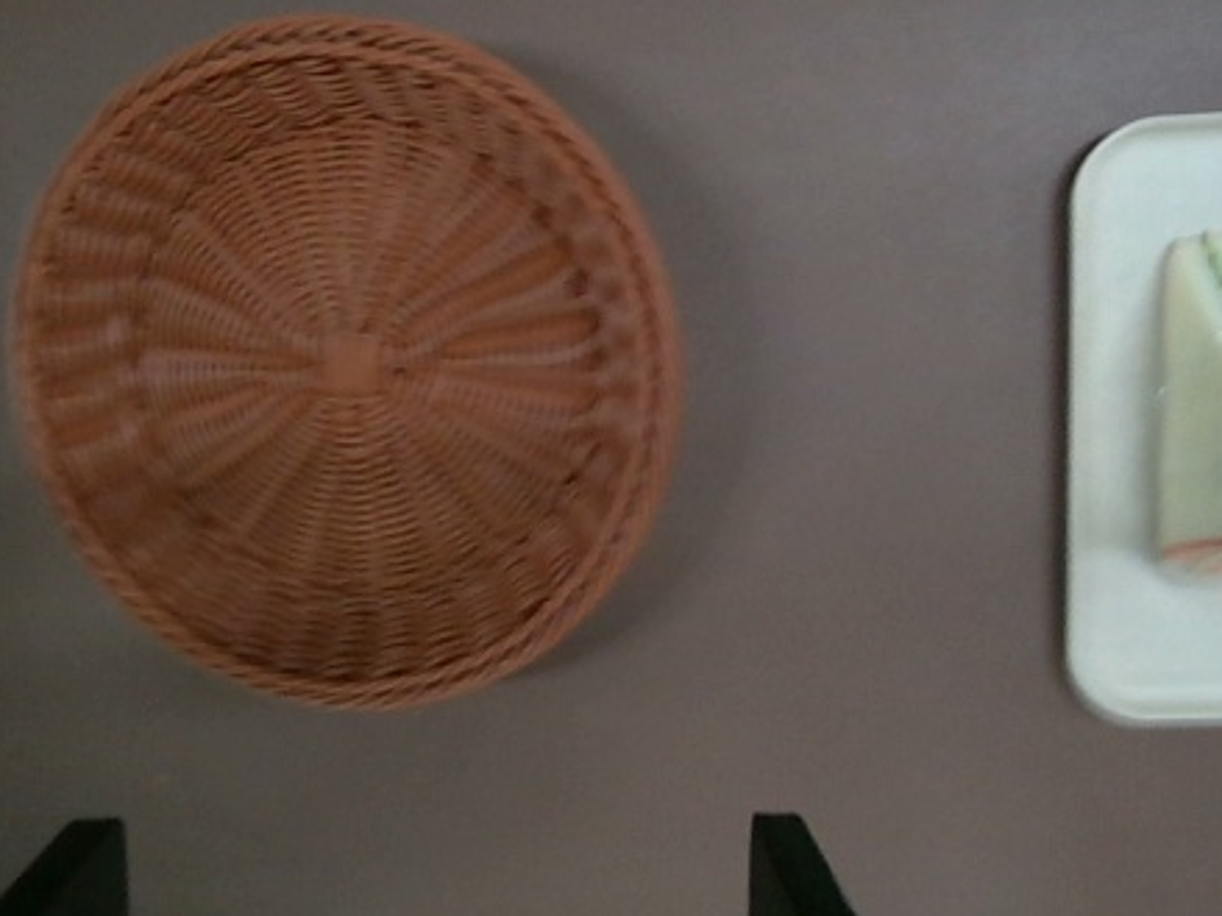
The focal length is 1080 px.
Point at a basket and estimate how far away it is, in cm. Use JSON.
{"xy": [352, 366], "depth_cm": 49.4}
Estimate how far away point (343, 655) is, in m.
0.485
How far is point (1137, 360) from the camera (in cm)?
47.0
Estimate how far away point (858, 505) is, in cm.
49.4
